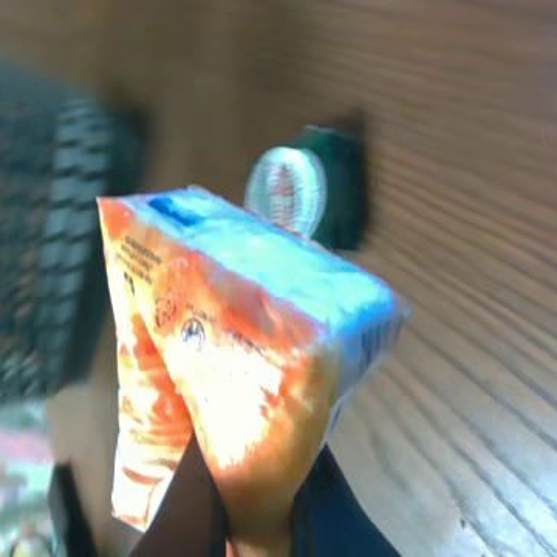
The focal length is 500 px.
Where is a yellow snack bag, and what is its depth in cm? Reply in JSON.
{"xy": [260, 324], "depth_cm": 6.5}
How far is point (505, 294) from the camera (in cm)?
18.3
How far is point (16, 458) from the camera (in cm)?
111.4
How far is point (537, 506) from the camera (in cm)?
16.8
